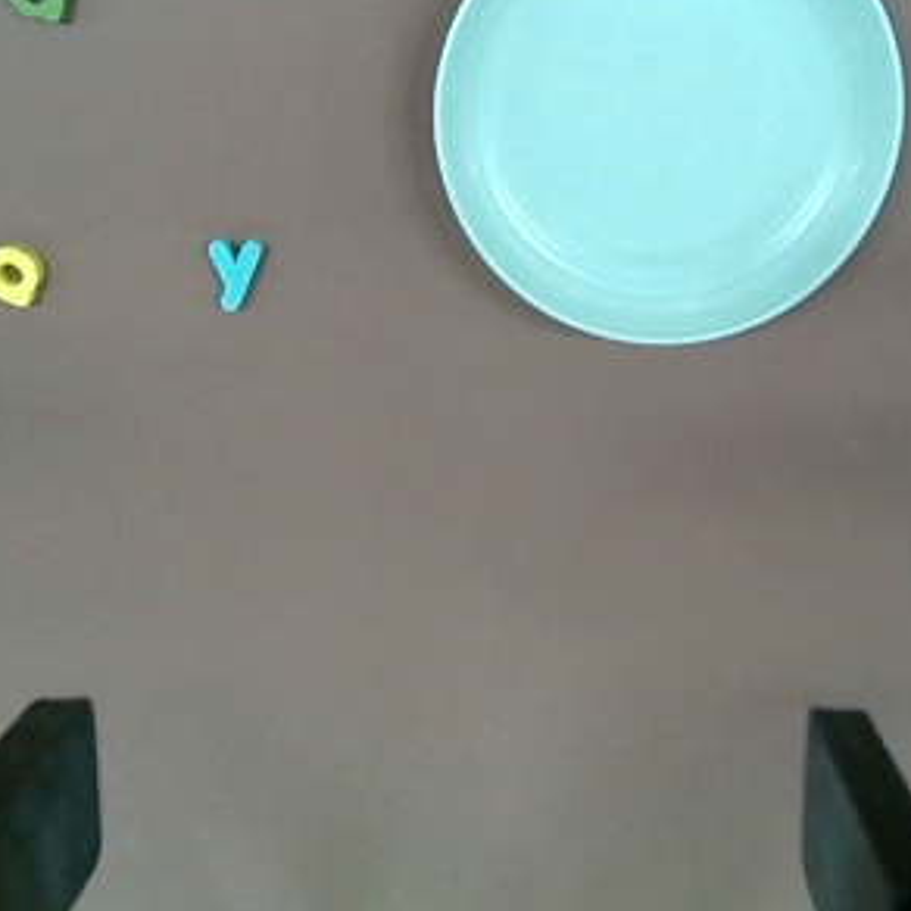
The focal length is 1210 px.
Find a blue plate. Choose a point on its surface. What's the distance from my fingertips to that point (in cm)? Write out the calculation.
Where the fingertips would meet: at (461, 734), depth: about 16.4 cm
Blue plate: at (669, 79), depth: about 52.8 cm
Ahead = object depth - fingertip depth = 52.8 - 16.4 = 36.4 cm
Right of the fingertips: about 6.7 cm
Down from the fingertips: about -15.4 cm
Distance = sqrt(ahead^2 + right^2 + down^2) = sqrt(36.4^2 + 6.7^2 + (-15.4)^2) = 40.1 cm
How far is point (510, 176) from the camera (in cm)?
53.5
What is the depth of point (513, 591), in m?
0.601
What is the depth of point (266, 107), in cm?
53.4
